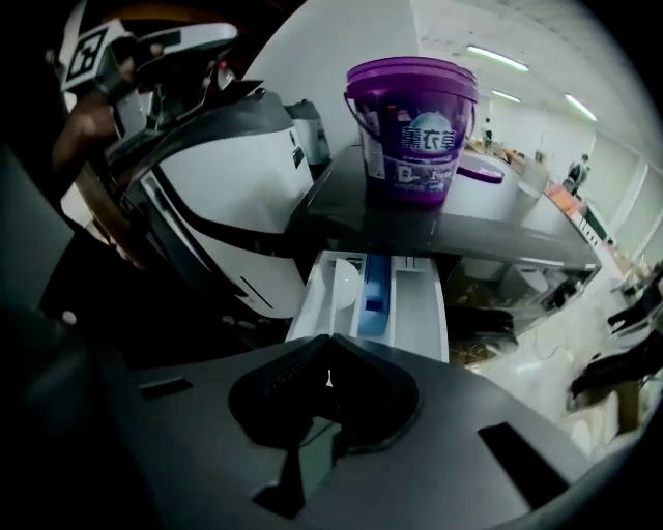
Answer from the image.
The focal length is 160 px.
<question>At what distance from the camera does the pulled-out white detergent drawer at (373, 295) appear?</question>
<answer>17.9 centimetres</answer>
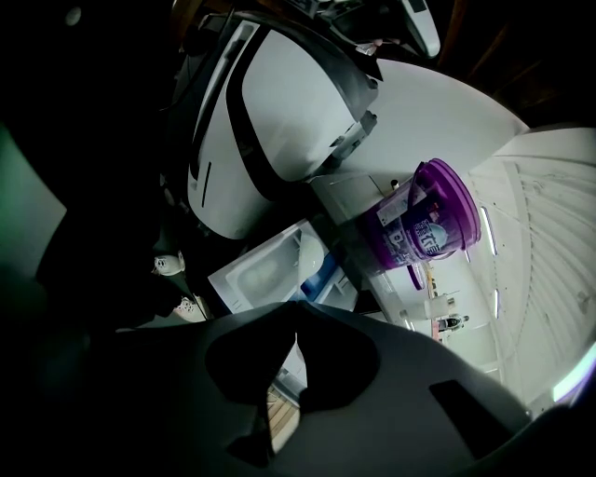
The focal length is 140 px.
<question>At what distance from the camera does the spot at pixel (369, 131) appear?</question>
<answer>87.8 centimetres</answer>
